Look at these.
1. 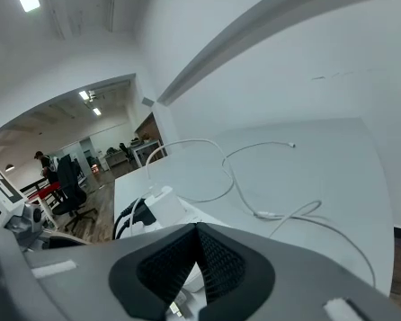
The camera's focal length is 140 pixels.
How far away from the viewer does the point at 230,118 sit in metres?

Its depth is about 1.274 m.

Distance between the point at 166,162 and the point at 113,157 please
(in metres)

5.809 m or so.

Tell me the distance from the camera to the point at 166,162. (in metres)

Somewhere near 0.791 m.

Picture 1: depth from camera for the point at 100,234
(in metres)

1.463 m or so.

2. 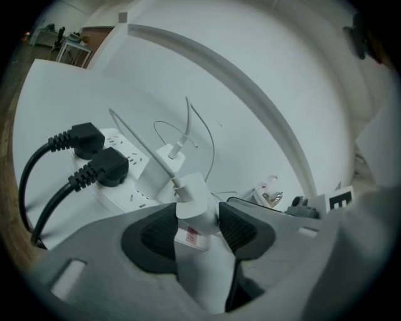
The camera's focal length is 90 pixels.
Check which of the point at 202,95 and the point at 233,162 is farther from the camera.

I'd go with the point at 233,162.

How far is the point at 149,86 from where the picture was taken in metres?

Looks like 0.900 m.

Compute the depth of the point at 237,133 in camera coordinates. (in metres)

Roughly 0.951 m.

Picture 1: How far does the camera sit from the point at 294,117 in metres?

About 0.763 m from the camera.

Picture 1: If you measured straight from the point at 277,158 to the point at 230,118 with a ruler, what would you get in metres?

I'd say 0.987 m.

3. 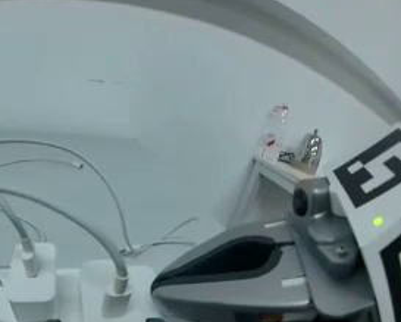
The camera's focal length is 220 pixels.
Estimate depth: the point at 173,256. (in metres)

Its depth is about 0.290 m.

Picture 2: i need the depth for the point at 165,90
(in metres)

Estimated at 0.900 m.

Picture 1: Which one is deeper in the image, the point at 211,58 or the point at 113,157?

The point at 113,157, it's more distant.

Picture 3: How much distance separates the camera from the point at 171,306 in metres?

It's 0.130 m away.

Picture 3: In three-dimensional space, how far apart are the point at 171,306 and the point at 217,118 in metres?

Roughly 1.096 m.

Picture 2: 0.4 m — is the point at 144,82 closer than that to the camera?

no

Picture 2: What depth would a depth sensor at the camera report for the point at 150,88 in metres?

Roughly 0.908 m.

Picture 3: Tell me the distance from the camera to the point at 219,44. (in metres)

Somewhere near 1.081 m.

